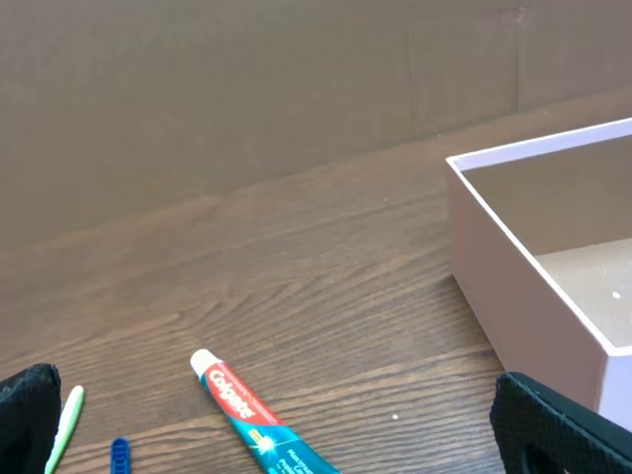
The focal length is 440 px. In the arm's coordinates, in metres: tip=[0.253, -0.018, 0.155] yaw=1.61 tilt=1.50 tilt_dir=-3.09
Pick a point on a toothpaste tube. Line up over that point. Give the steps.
Toothpaste tube: at (283, 454)
Going straight down, the gripper lands: below the picture
Gap right in the picture: about -0.033 m
Gap up in the picture: about 0.084 m
Picture right, in the arm's axes = (cos(yaw), sin(yaw)) = (cos(1.61), sin(1.61)) = (-0.039, 0.999)
Picture up, in the arm's axes = (-sin(yaw), cos(yaw)) = (-0.999, -0.039)
Move = gap right * picture right + gap up * picture up = -0.033 * (-0.039, 0.999) + 0.084 * (-0.999, -0.039) = (-0.083, -0.036) m
Target = tip + move = (0.253, -0.018) + (-0.083, -0.036) = (0.170, -0.054) m
Length of the move = sqrt((-0.083)^2 + (-0.036)^2) = 0.090 m
Lined up before moving (within 0.02 m)? 0.090 >= 0.02, so no
